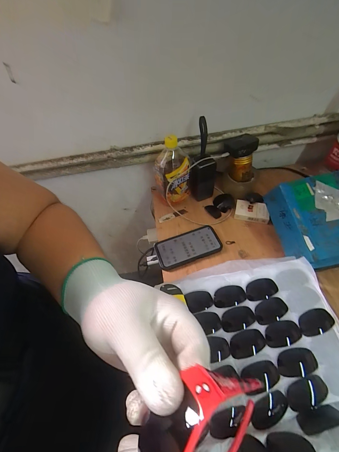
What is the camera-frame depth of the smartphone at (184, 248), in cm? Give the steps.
Opposite edges: (157, 258), (218, 237)
Real size parallel to the image plane ≈ 16.6 cm
Apparent size = √((218 − 157)² + (258 − 237)²) = 65 px
Focal length ≈ 210 px
Depth = focal length × real size / apparent size = 210 × 16.6 / 65 = 53.6 cm
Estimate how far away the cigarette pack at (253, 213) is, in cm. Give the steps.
Opposite edges: (235, 210), (269, 215)
Real size parallel to the image plane ≈ 9.7 cm
Apparent size = √((269 − 235)² + (215 − 210)²) = 34 px
Depth = focal length × real size / apparent size = 210 × 9.7 / 34 = 59.9 cm
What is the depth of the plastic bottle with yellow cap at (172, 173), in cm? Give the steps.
Opposite edges: (173, 134), (169, 202)
Real size parallel to the image plane ≈ 18.8 cm
Apparent size = √((173 − 169)² + (202 − 134)²) = 68 px
Depth = focal length × real size / apparent size = 210 × 18.8 / 68 = 58.1 cm
